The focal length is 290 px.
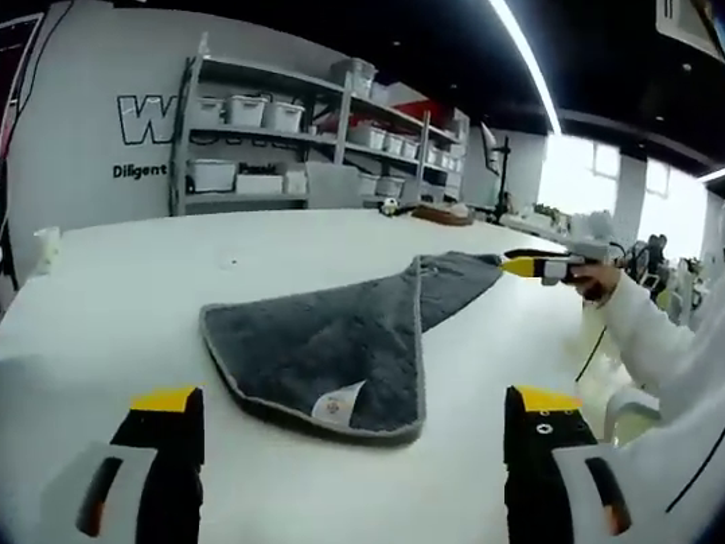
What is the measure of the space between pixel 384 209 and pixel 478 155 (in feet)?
17.279

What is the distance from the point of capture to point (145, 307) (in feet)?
1.041

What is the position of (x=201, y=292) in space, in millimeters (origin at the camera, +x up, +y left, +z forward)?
(-34, 251, 392)

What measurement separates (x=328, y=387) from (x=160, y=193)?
2.667 meters

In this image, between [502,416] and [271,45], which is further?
[271,45]

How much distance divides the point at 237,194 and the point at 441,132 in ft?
10.740

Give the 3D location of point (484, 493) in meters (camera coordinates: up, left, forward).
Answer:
(-0.165, -0.093, 0.150)

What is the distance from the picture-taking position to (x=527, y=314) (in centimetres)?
47.4

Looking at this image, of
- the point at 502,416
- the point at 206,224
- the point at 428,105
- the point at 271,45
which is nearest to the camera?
the point at 502,416

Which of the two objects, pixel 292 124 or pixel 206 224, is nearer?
pixel 206 224

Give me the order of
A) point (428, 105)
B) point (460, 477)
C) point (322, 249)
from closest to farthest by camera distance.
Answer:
point (460, 477) < point (322, 249) < point (428, 105)

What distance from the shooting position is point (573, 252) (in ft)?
1.118

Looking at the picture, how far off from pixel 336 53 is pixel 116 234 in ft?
11.640

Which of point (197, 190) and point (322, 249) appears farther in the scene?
point (197, 190)

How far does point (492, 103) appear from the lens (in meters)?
4.338

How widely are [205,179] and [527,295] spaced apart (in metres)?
2.352

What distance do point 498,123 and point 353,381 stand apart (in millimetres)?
6607

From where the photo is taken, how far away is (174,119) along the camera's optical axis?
1871 mm

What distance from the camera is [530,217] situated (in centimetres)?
329.0

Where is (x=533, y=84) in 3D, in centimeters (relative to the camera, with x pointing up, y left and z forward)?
(287.8, -269.8, 310.3)

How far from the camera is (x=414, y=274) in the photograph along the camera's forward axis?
565 mm

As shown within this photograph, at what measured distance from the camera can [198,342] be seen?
280mm

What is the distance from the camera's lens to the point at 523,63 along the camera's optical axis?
260.2cm
